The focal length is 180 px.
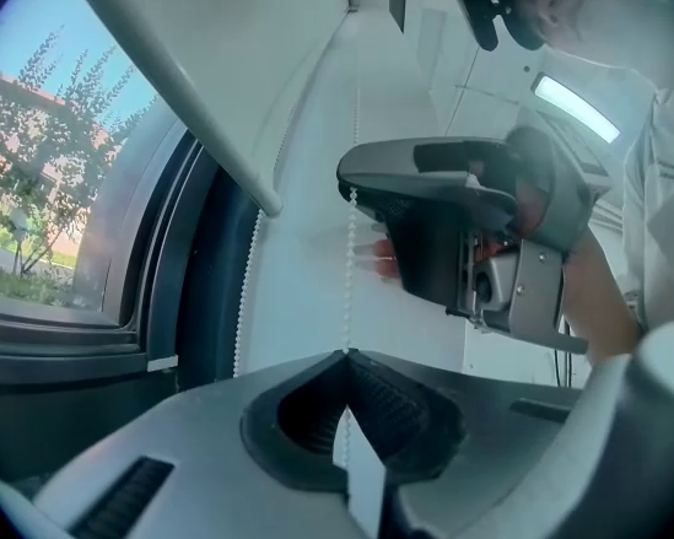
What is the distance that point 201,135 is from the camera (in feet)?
0.322

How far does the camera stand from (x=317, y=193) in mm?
204

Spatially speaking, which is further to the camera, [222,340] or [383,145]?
[222,340]

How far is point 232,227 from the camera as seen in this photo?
0.169m

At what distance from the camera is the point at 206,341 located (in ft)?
0.484

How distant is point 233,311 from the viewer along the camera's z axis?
0.166 metres

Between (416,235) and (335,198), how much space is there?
117 mm

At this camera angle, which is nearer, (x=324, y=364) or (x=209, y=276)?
(x=324, y=364)

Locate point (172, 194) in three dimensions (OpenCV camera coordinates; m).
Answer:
(-0.152, -0.068, 0.131)

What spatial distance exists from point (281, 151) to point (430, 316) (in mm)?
275

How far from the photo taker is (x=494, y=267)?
0.075m

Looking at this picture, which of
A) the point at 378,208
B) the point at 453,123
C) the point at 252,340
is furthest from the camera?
the point at 453,123

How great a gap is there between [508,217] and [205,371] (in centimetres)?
25.4

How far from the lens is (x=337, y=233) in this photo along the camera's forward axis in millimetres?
190

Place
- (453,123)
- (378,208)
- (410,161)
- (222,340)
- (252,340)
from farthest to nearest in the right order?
(453,123) > (252,340) > (222,340) > (378,208) > (410,161)

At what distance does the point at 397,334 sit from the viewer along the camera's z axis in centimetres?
16.4

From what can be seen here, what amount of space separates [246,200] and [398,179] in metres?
0.158

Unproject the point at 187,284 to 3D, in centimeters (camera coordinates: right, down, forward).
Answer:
(-14.8, 1.5, 15.5)

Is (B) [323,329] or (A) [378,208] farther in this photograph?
(B) [323,329]

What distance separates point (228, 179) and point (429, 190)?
202 mm

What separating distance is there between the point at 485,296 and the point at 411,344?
9.5cm

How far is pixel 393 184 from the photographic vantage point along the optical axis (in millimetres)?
91

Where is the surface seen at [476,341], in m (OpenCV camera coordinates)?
(1.289, 0.682, 1.414)
